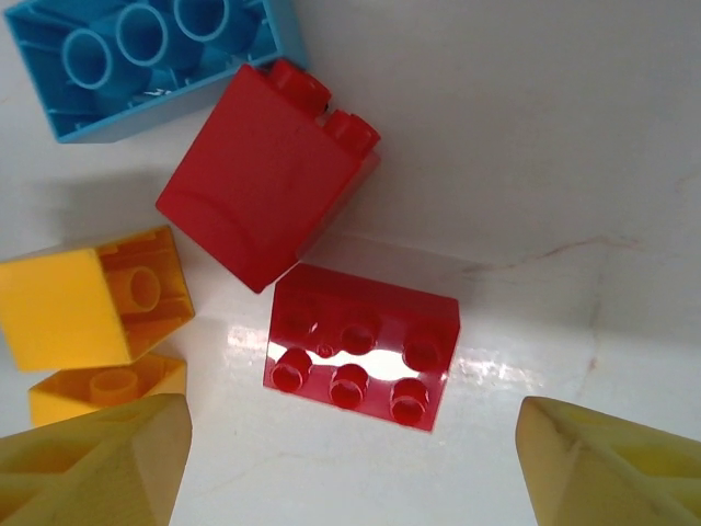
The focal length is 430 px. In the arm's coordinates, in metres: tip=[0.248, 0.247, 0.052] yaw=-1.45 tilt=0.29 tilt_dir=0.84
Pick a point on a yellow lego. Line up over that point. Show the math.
Yellow lego: pixel (93, 306)
Spot straight below the gripper: (367, 377)
Gap right in the picture ≈ -0.068 m
Gap up in the picture ≈ 0.018 m
Picture right, in the arm's axes = (cos(yaw), sin(yaw)) = (cos(-1.45), sin(-1.45)) = (0.121, -0.993)
Picture up, in the arm's axes = (-sin(yaw), cos(yaw)) = (0.993, 0.121)
Move = gap right × picture right + gap up × picture up = -0.068 × (0.121, -0.993) + 0.018 × (0.993, 0.121) = (0.010, 0.070) m
Target = tip + move = (0.248, 0.247) + (0.010, 0.070) = (0.258, 0.317) m
Distance to move = √(0.010² + 0.070²) = 0.071 m
Lined up before moving (within 0.02 m)? 0.071 ≥ 0.02, so no
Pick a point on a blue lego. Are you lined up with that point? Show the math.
Blue lego: pixel (117, 68)
Spot straight below the gripper: (367, 377)
Gap right in the picture ≈ -0.060 m
Gap up in the picture ≈ 0.075 m
Picture right, in the arm's axes = (cos(yaw), sin(yaw)) = (cos(-1.45), sin(-1.45)) = (0.121, -0.993)
Picture up, in the arm's axes = (-sin(yaw), cos(yaw)) = (0.993, 0.121)
Move = gap right × picture right + gap up × picture up = -0.060 × (0.121, -0.993) + 0.075 × (0.993, 0.121) = (0.067, 0.069) m
Target = tip + move = (0.248, 0.247) + (0.067, 0.069) = (0.315, 0.316) m
Distance to move = √(0.067² + 0.069²) = 0.096 m
Lined up (within 0.02 m)? 0.096 ≥ 0.02, so no
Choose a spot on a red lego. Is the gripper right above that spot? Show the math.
Red lego: pixel (271, 164)
Spot straight below the gripper: (367, 377)
Gap right in the picture ≈ -0.019 m
Gap up in the picture ≈ 0.054 m
Picture right, in the arm's axes = (cos(yaw), sin(yaw)) = (cos(-1.45), sin(-1.45)) = (0.121, -0.993)
Picture up, in the arm's axes = (-sin(yaw), cos(yaw)) = (0.993, 0.121)
Move = gap right × picture right + gap up × picture up = -0.019 × (0.121, -0.993) + 0.054 × (0.993, 0.121) = (0.051, 0.025) m
Target = tip + move = (0.248, 0.247) + (0.051, 0.025) = (0.299, 0.272) m
Distance to move = √(0.051² + 0.025²) = 0.057 m
Lined up (within 0.02 m)? 0.057 ≥ 0.02, so no
